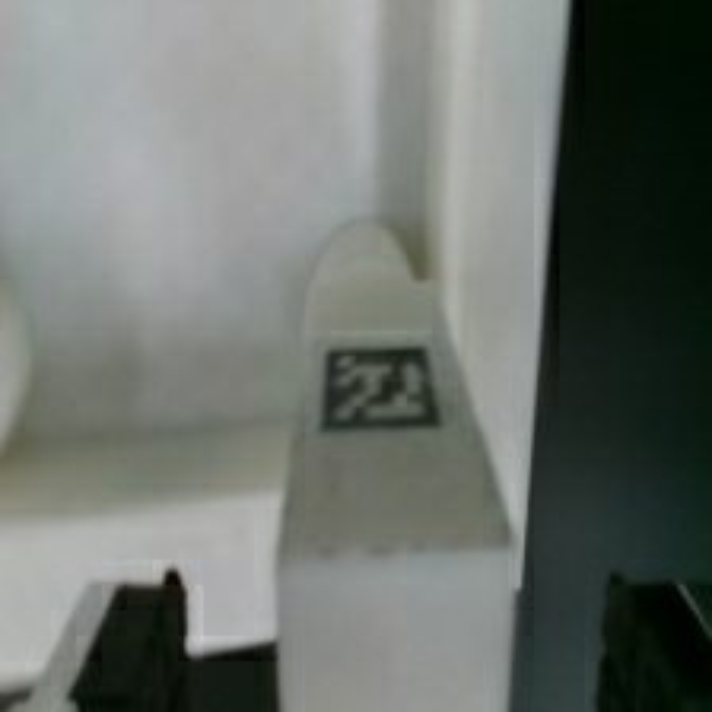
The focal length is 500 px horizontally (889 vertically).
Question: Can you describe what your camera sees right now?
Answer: A pale, blocky piece with a square black-and-white marker on top stands in the middle of the view, against a larger white object with raised edges. Dark gripper fingers show at the lower left and lower right, and the right side of the scene is very dark. The picture is rather blurry.

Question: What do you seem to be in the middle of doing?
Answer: Lining up to grip a pale block-like piece

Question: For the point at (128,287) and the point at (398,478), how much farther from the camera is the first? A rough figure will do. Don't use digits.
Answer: Three inches.

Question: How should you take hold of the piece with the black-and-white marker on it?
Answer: Close the fingers evenly on its opposite sides

